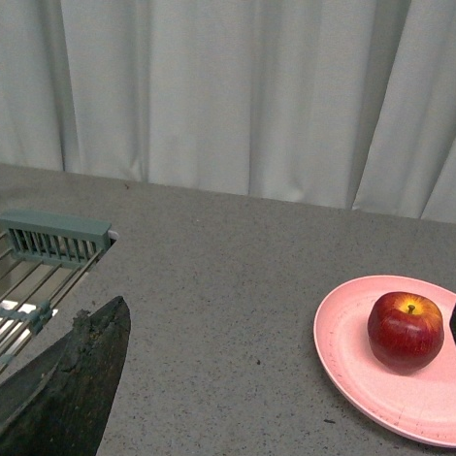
Side of the apple the gripper is on (as seen in the image): left
Horizontal direction the plate @ column 424, row 407 must be moved in the image to align with the gripper: left.
the on-screen vertical direction for getting the apple to the plate @ column 424, row 407 is down
